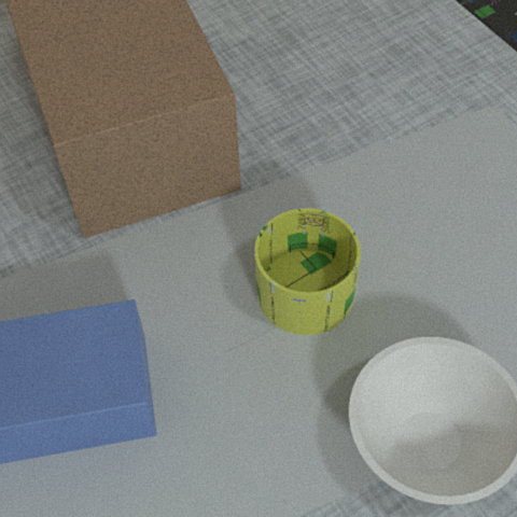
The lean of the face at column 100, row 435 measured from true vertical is 0°.
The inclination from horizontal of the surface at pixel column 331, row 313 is 89°.
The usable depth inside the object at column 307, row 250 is 43 mm.
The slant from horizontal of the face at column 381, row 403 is 51°.
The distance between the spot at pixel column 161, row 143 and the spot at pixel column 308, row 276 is 127 mm.
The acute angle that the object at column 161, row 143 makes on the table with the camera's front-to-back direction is 19°.
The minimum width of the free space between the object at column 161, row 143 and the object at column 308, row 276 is 64 mm.
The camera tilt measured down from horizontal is 56°.
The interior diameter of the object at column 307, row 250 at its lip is 60 mm.
